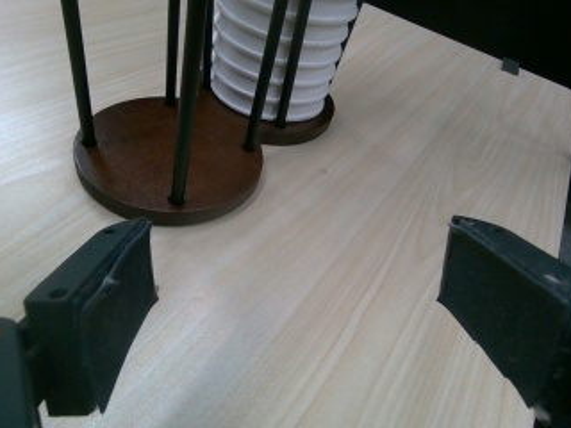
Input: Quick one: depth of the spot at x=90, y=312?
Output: Approximately 6.4 cm.
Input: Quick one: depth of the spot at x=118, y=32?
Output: Approximately 33.1 cm.
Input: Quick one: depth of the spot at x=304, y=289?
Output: Approximately 19.0 cm.
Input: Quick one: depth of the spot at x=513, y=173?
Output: Approximately 32.0 cm.
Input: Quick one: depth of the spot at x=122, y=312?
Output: Approximately 7.9 cm.
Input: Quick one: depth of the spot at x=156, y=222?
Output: Approximately 19.1 cm.
